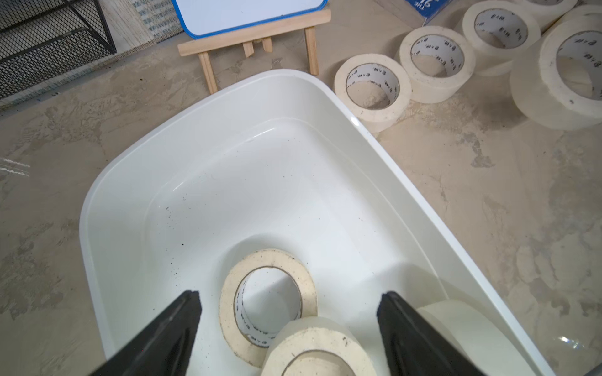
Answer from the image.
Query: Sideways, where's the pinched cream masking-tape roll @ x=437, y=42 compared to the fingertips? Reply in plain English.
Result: Around 23.9 centimeters right.
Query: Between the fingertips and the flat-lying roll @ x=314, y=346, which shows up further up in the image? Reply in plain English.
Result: The fingertips are further up in the image.
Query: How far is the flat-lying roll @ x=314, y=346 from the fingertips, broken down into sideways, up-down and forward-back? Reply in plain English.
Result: Move 2.1 centimeters right, 13.4 centimeters down and 5.1 centimeters forward.
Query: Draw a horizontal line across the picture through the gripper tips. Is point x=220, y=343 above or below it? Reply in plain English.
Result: Point x=220, y=343 appears below the gripper tips in the picture.
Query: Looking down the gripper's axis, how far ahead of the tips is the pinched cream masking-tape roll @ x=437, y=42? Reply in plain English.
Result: I'd say 34.2 centimeters.
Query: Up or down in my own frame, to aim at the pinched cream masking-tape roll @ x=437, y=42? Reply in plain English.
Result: Direction: up.
